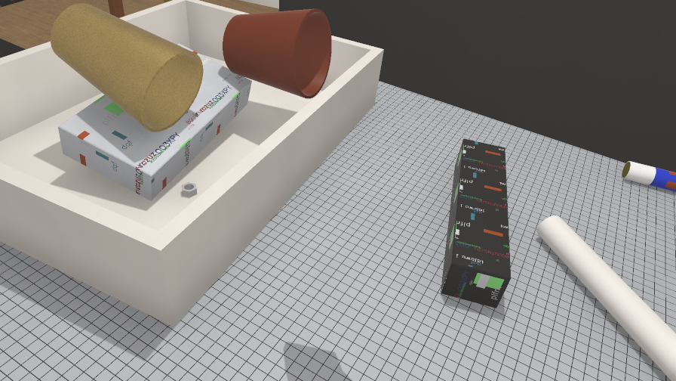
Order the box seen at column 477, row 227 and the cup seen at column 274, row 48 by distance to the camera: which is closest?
It's the box.
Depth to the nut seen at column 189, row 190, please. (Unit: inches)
Around 17.1 in.
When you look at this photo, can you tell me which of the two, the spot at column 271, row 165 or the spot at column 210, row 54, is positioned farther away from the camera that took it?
It's the spot at column 210, row 54.
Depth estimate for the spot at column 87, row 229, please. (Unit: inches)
Somewhere near 12.1 in.
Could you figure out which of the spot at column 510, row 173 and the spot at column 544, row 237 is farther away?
It's the spot at column 510, row 173.
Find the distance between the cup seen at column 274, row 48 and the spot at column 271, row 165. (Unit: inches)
It comes to 5.3 in.
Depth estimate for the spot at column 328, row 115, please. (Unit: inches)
I'd say 18.8 in.
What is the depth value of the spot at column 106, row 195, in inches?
Its depth is about 16.8 in.
